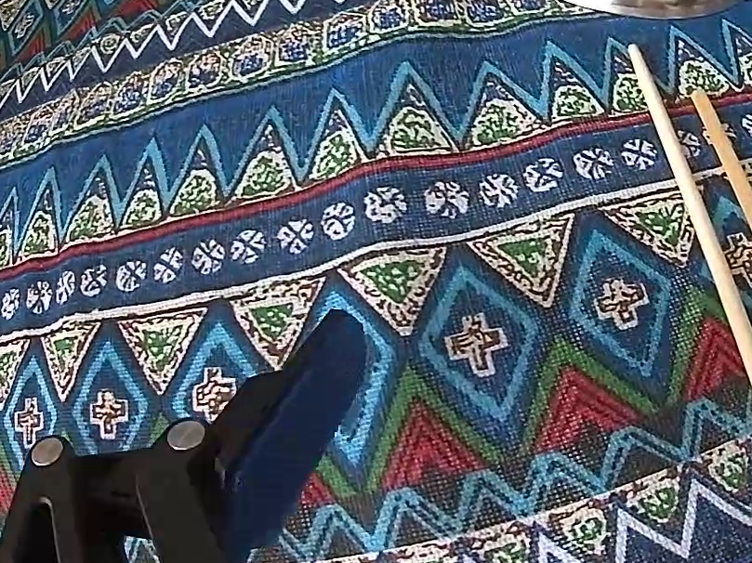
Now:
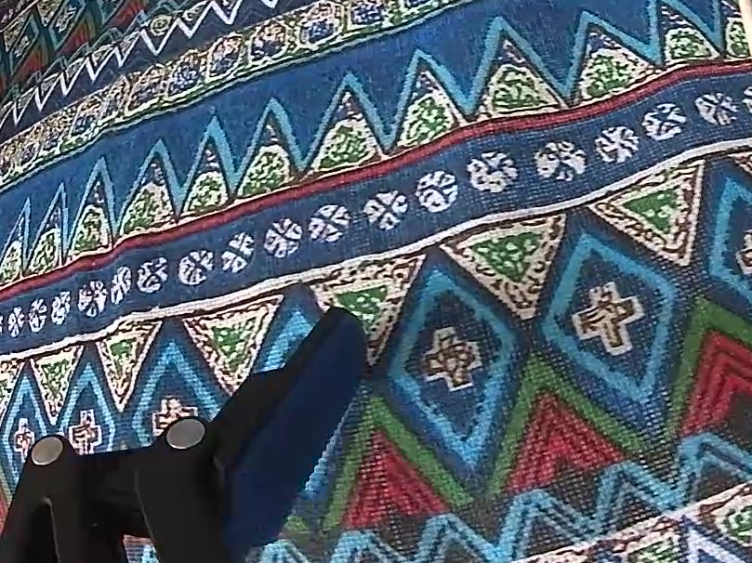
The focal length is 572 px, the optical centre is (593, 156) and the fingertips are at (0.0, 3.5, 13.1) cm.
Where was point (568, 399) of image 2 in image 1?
[437, 410]
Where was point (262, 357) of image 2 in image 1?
[187, 361]
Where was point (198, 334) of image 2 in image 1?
[131, 336]
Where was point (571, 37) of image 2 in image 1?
[469, 85]
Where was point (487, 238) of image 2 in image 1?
[376, 263]
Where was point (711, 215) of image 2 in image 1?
[575, 265]
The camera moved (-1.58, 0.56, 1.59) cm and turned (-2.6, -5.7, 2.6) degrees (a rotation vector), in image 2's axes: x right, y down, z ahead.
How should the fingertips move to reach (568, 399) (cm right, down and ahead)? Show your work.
In image 1: (437, 410)
Lens distortion: too large to triangulate
Depth by eye ≈ 10.8 cm
Right of the camera ≈ -0.5 cm
Down from the camera ≈ 4.9 cm
Offset = (right, down, depth) − fingertips = (-0.5, 4.9, 10.8) − (0.0, 3.5, 13.1) = (-0.5, 1.4, -2.3) cm
Would closing now pinch that exact spot? maybe
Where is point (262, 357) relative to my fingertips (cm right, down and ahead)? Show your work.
In image 1: (187, 361)
Lens distortion: too large to triangulate
Depth by eye ≈ 11.1 cm
Right of the camera ≈ -7.7 cm
Down from the camera ≈ 4.7 cm
Offset = (right, down, depth) − fingertips = (-7.7, 4.7, 11.1) − (0.0, 3.5, 13.1) = (-7.7, 1.2, -2.0) cm
Would closing now pinch that exact spot? no
